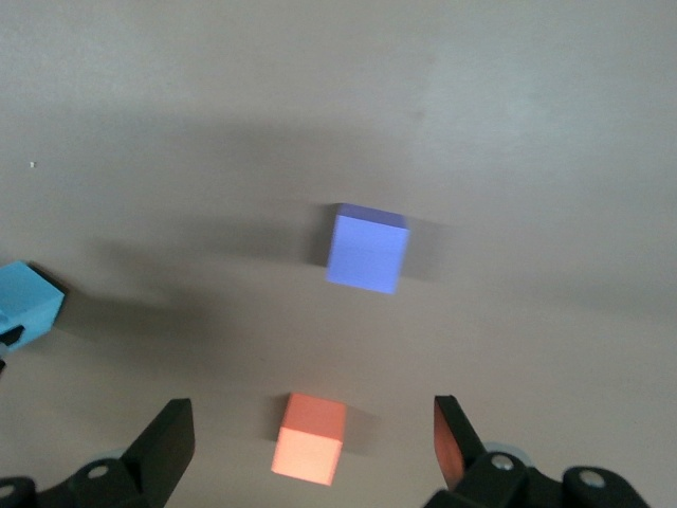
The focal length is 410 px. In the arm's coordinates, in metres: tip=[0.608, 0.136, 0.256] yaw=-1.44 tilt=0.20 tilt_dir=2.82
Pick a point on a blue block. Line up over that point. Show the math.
Blue block: pixel (370, 238)
Spot straight below the gripper: (345, 261)
Gap right in the picture: about 0.021 m
Gap up in the picture: about 0.020 m
Picture right, in the arm's axes = (cos(yaw), sin(yaw)) = (cos(-1.44), sin(-1.44)) = (0.130, -0.991)
Picture up, in the arm's axes = (-sin(yaw), cos(yaw)) = (0.991, 0.130)
Move = gap right * picture right + gap up * picture up = 0.021 * (0.130, -0.991) + 0.020 * (0.991, 0.130) = (0.023, -0.018) m
Goal = tip + move = (0.608, 0.136) + (0.023, -0.018) = (0.631, 0.118) m
Length of the move = sqrt(0.023^2 + (-0.018)^2) = 0.029 m
Lined up before the move (within 0.02 m)? 0.029 >= 0.02, so no
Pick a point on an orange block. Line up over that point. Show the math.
Orange block: pixel (313, 423)
Spot straight below the gripper: (345, 261)
Gap right in the picture: about -0.038 m
Gap up in the picture: about -0.193 m
Picture right, in the arm's axes = (cos(yaw), sin(yaw)) = (cos(-1.44), sin(-1.44)) = (0.130, -0.991)
Picture up, in the arm's axes = (-sin(yaw), cos(yaw)) = (0.991, 0.130)
Move = gap right * picture right + gap up * picture up = -0.038 * (0.130, -0.991) + (-0.193) * (0.991, 0.130) = (-0.196, 0.013) m
Goal = tip + move = (0.608, 0.136) + (-0.196, 0.013) = (0.412, 0.149) m
Length of the move = sqrt((-0.196)^2 + 0.013^2) = 0.196 m
Lined up before the move (within 0.02 m)? 0.196 >= 0.02, so no
